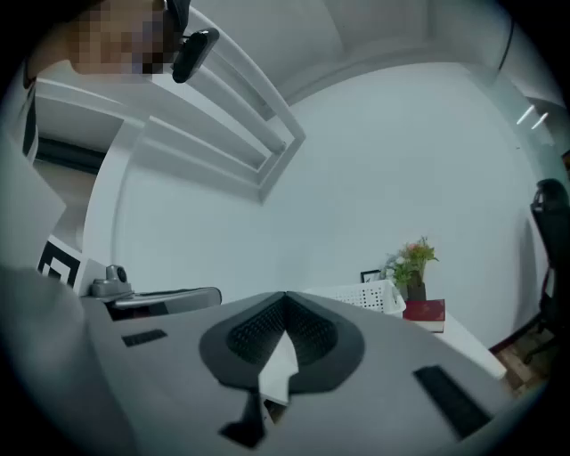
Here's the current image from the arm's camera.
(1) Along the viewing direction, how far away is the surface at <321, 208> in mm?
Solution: 817 millimeters
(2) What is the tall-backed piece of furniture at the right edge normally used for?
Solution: Sitting on
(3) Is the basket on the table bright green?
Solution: No, it's white
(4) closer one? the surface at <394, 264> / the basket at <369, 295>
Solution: the basket at <369, 295>
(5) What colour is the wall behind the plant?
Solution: White
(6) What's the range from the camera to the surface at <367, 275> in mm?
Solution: 640 millimeters
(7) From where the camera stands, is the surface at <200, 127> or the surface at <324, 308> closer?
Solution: the surface at <324, 308>
